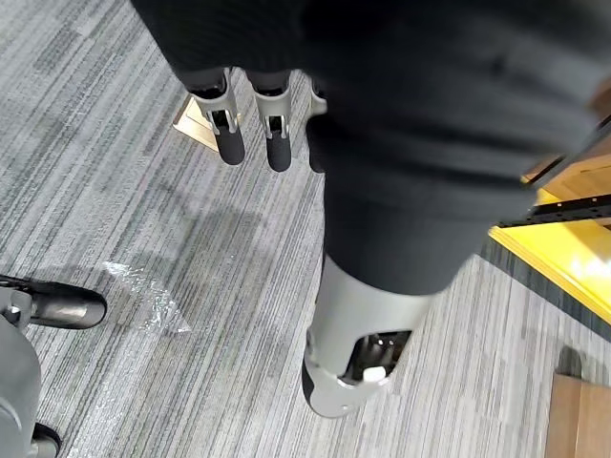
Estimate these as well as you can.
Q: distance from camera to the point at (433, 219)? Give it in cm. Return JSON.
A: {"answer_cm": 6.3}
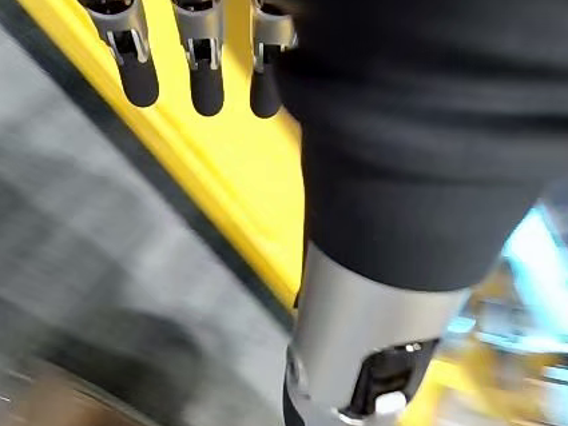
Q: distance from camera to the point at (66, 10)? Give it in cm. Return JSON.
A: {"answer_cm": 36.1}
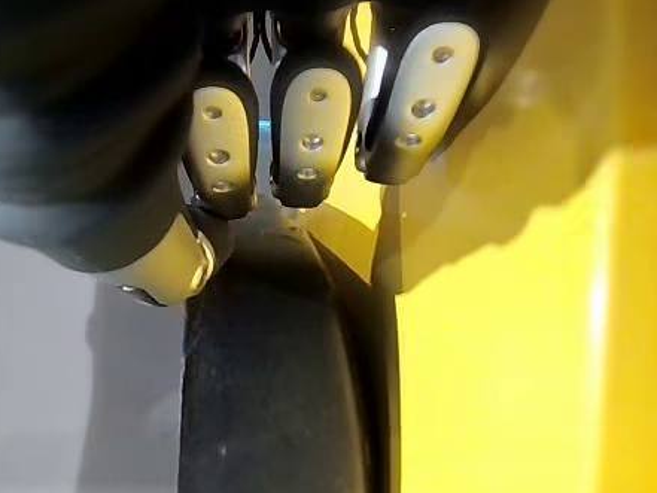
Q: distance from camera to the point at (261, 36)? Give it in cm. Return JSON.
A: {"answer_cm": 10.6}
